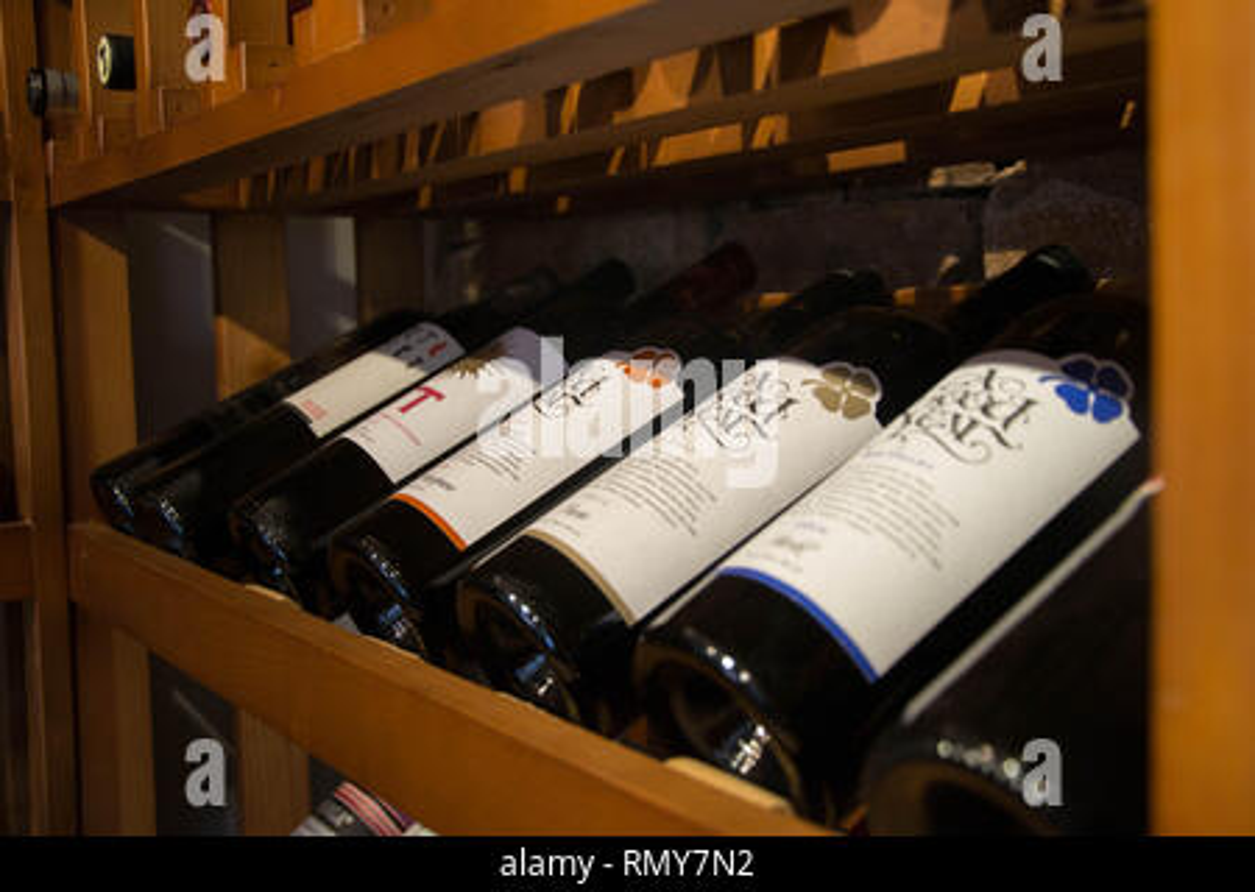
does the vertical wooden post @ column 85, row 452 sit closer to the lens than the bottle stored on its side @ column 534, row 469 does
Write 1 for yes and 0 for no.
0
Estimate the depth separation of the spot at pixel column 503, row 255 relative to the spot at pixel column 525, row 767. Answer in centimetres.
66.3
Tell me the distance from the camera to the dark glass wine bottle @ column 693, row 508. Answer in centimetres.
55.7
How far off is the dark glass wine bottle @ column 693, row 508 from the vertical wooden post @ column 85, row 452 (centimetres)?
62.7
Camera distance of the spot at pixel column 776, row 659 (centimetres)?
48.0
